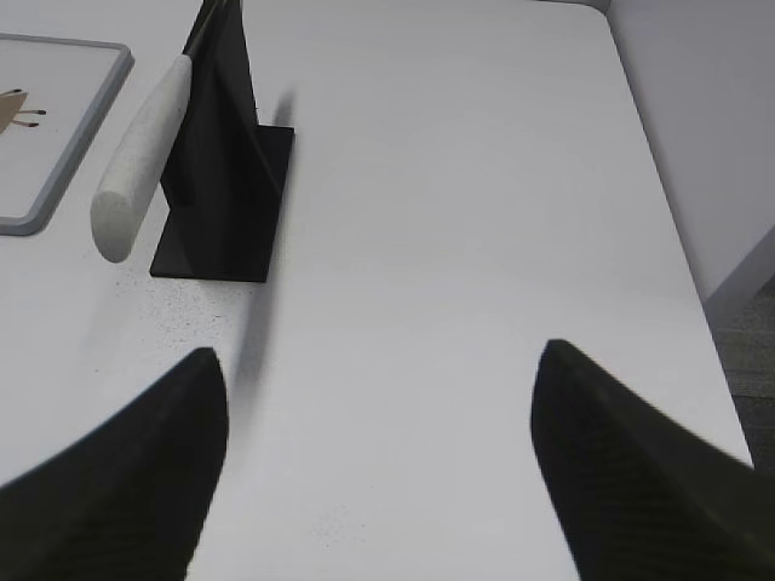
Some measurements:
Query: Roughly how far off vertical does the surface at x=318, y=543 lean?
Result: 90 deg
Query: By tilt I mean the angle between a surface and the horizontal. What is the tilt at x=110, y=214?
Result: 50 deg
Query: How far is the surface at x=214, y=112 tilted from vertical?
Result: 1 deg
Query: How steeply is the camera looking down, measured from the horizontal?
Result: 56 deg
